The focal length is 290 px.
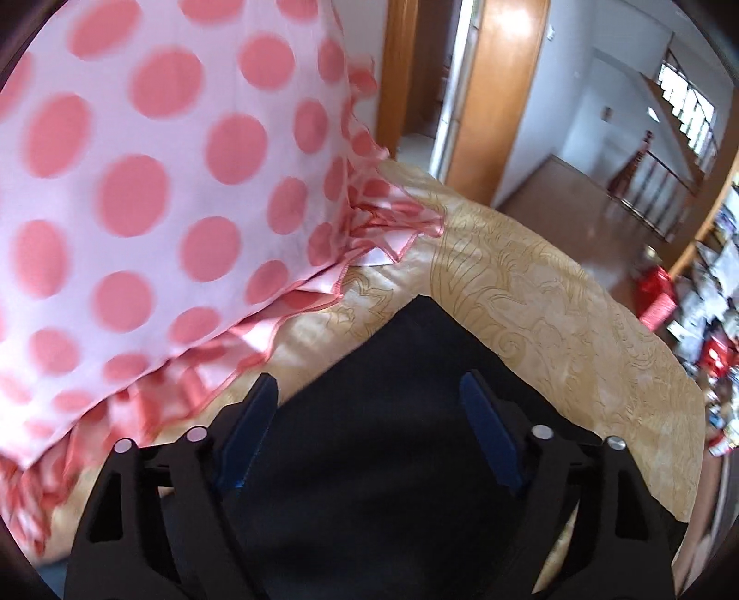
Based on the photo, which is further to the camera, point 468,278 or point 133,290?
point 468,278

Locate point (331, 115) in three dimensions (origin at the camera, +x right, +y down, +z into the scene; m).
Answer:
(-0.021, -0.104, 0.135)

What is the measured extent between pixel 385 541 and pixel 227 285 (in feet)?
0.469

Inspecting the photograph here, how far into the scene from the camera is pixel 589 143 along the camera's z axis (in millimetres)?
2041

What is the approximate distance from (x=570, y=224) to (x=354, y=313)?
7.204 feet

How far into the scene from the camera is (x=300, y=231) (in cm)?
15.0

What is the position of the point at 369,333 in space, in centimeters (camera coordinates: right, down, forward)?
(0.0, 1.9, 16.3)

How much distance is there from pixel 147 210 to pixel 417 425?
6.02 inches

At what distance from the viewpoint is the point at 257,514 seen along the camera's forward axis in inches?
3.73

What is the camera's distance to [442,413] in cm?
13.2

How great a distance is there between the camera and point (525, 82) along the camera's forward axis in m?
0.797

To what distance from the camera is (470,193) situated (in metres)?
1.408

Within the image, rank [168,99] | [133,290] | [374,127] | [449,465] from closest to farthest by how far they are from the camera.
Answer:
[168,99] < [133,290] < [449,465] < [374,127]

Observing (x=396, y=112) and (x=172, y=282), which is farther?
(x=396, y=112)

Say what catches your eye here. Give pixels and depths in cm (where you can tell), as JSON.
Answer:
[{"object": "yellow patterned bedspread", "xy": [554, 314], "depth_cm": 18.4}, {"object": "open doorway", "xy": [429, 100]}]

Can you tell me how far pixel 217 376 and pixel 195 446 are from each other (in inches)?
3.21

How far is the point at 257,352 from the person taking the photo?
148mm

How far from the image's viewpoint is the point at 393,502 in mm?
105
